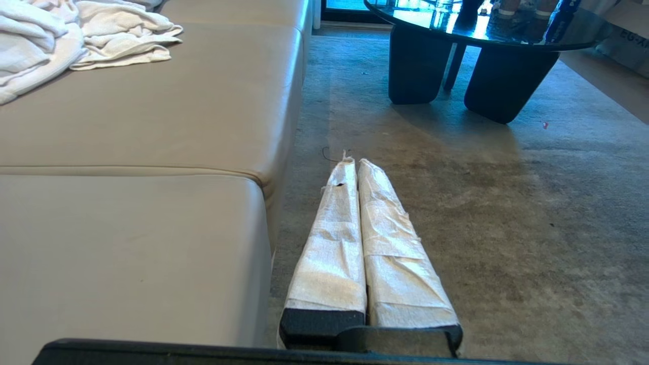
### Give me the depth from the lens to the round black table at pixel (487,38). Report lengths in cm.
Roughly 103.3 centimeters.

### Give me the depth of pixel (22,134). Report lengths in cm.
Roughly 56.1 centimeters.

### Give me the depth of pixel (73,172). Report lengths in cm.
Roughly 49.9 centimeters.

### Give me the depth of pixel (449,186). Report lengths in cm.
Roughly 116.0 centimeters.

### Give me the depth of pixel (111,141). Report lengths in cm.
Roughly 55.6 centimeters.

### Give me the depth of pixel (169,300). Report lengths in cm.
Roughly 35.0 centimeters.

